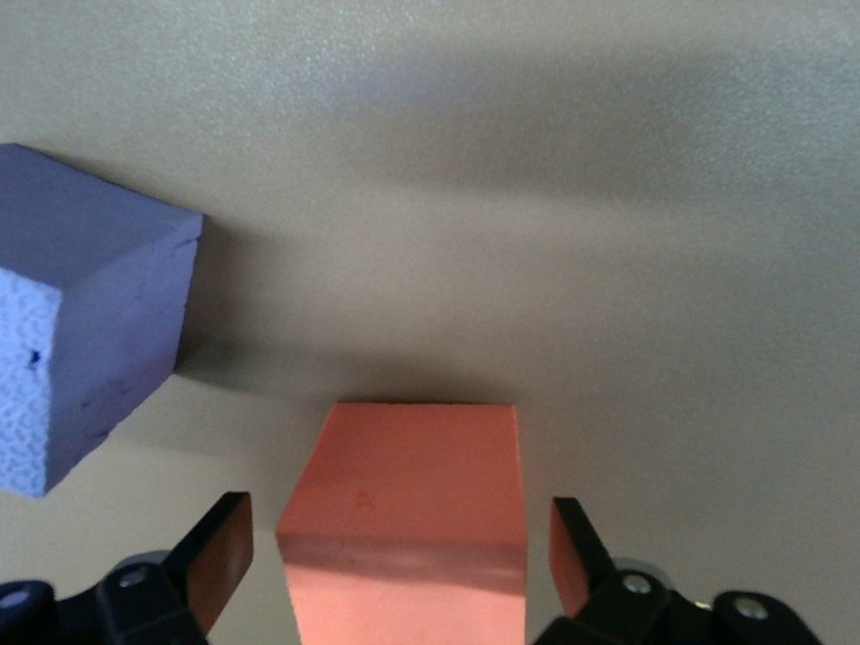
### If the orange block at 402,497 were moved halfway toward the purple-blue block at 82,350, would it then be right of the purple-blue block at 82,350 in the camera's view?
yes

### Which way should the camera turn, left or right, for the purple-blue block at 82,350 to still be visible after whatever is at the centre of the current view has left the frame?
left

